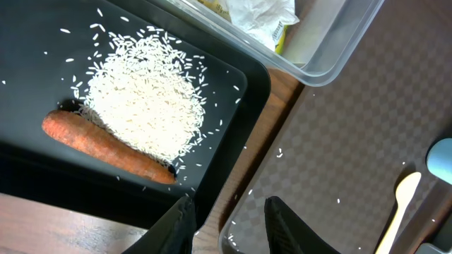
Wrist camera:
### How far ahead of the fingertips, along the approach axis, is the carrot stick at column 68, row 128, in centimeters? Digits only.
10

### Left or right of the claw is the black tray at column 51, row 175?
left

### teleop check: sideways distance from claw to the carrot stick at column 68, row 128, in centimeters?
left: 13

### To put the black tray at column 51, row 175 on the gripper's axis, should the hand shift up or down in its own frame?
down

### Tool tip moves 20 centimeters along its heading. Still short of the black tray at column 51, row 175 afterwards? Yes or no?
no

